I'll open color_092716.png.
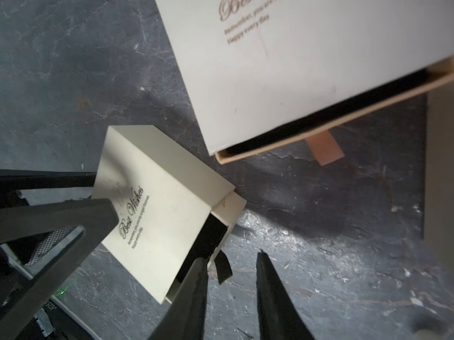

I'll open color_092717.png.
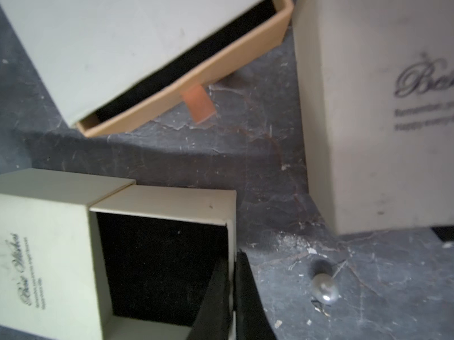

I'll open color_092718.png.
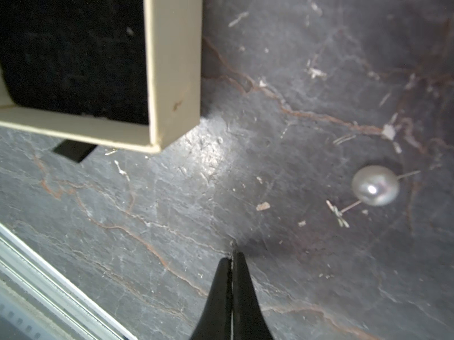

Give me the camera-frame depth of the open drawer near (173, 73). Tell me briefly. About 5.2 centimetres.
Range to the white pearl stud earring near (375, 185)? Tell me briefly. Roughly 6.5 centimetres.
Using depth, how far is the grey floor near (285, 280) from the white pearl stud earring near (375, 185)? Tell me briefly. Looks like 6.5 centimetres.
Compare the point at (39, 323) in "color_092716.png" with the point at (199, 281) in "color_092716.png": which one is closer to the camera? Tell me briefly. The point at (199, 281) in "color_092716.png" is closest.
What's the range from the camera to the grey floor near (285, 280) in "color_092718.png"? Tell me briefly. It's about 10.3 centimetres away.
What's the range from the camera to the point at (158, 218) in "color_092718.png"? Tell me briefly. I'd say 10.7 centimetres.
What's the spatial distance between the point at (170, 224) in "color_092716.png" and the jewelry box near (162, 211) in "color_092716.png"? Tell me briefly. Best guess: 0.9 centimetres.
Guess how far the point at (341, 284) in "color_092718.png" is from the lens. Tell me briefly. Roughly 9.6 centimetres from the viewpoint.
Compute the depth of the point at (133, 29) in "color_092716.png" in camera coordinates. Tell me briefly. The depth is 13.8 centimetres.
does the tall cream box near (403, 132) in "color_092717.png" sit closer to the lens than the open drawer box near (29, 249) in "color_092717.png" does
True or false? True
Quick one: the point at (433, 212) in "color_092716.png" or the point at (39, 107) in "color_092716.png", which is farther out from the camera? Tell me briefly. That's the point at (39, 107) in "color_092716.png".
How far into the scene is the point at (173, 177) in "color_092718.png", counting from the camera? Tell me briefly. Roughly 9.5 centimetres.
